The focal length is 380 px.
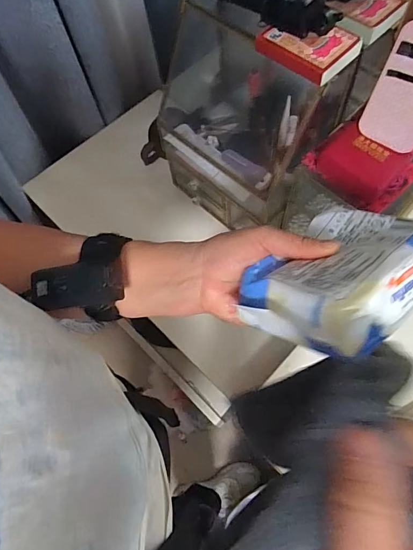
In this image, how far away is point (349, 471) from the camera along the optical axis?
0.502 ft

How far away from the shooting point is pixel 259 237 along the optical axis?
30.0cm

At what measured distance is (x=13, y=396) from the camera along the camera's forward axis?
8.13 inches

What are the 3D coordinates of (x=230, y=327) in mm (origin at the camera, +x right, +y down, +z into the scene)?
(42, 88, 647)

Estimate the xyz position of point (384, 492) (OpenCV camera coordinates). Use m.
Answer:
(0.068, 0.083, 0.146)

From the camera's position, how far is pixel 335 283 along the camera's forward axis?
0.246 metres

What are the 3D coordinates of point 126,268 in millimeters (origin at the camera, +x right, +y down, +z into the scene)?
(-67, -7, 322)

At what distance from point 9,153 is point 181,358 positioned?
559mm

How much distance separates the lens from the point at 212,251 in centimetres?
30.8

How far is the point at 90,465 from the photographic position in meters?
0.244

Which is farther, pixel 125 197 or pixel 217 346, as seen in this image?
pixel 125 197

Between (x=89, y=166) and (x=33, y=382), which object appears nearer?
(x=33, y=382)

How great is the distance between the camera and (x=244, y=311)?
28.8 centimetres

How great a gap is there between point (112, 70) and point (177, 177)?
9.54 inches

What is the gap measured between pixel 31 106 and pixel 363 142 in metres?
0.702

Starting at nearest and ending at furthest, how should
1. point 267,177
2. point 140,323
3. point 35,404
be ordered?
1. point 35,404
2. point 267,177
3. point 140,323

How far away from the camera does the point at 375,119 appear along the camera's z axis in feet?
1.472

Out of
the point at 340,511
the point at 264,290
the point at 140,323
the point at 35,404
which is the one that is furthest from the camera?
the point at 140,323

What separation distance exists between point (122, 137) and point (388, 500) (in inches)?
31.29

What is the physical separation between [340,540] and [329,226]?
233mm

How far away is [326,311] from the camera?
226 mm

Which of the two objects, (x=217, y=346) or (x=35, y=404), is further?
(x=217, y=346)

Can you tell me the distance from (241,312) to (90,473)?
14.4cm
